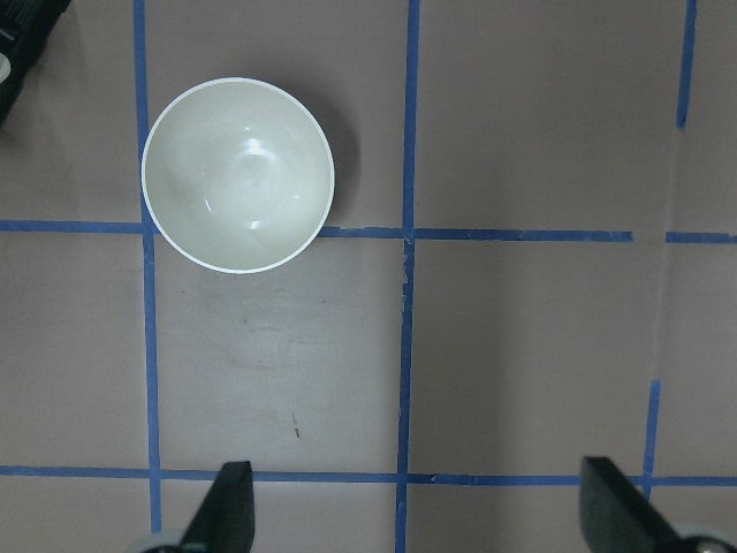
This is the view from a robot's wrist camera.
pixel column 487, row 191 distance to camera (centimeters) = 48.7
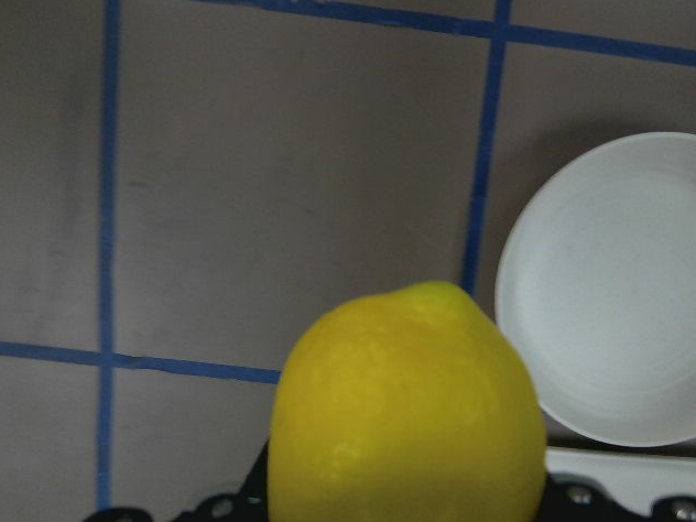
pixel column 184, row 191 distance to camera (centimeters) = 33.1
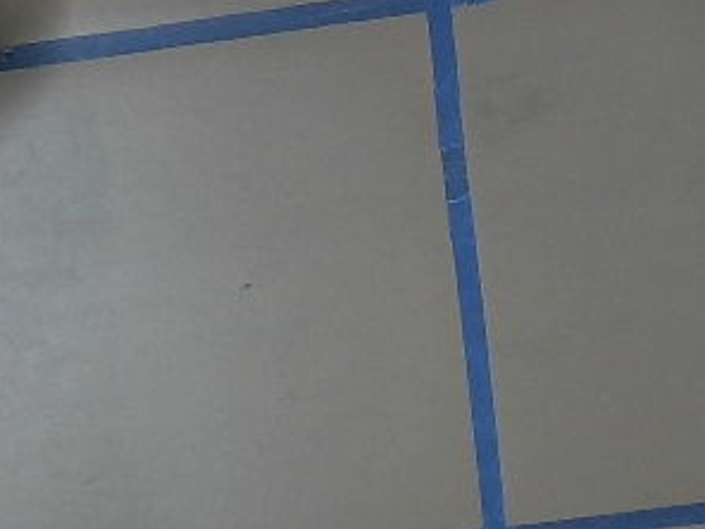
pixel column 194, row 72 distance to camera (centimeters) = 44.7
